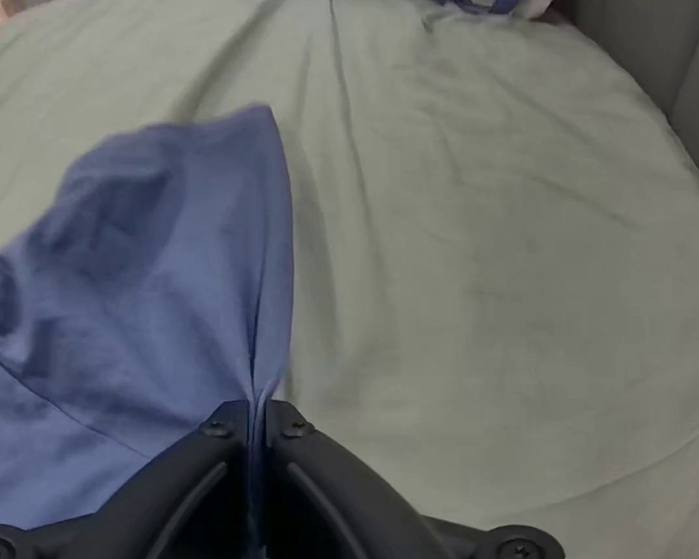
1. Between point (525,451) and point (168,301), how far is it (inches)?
about 6.2 inches
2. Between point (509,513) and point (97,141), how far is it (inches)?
about 12.1 inches
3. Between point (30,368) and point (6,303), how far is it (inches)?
about 1.4 inches
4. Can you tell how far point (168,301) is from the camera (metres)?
about 0.131 metres
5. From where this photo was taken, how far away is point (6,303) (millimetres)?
about 116 millimetres
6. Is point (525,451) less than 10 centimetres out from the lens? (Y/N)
N
